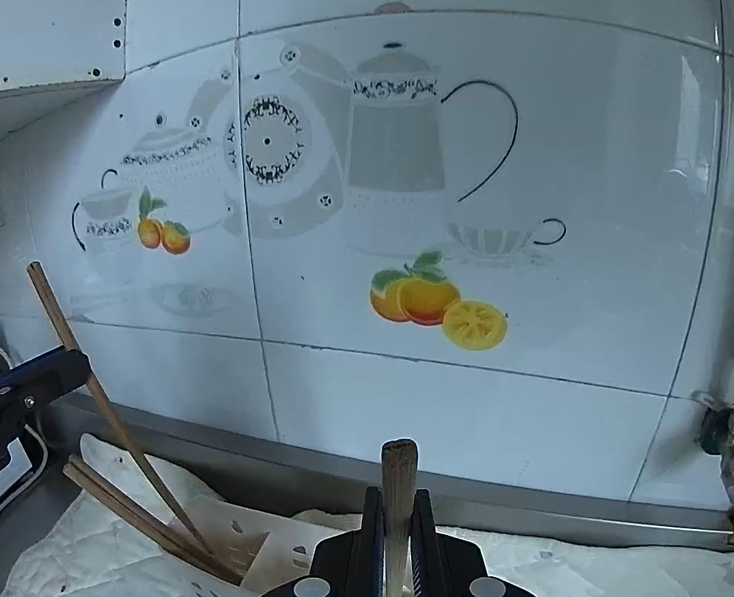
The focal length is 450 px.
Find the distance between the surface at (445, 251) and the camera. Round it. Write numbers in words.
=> Twelve inches
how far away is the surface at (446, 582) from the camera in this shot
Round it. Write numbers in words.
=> Three inches
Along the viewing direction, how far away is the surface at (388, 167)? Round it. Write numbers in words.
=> Twelve inches
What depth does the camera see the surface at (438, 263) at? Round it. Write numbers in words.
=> Twelve inches
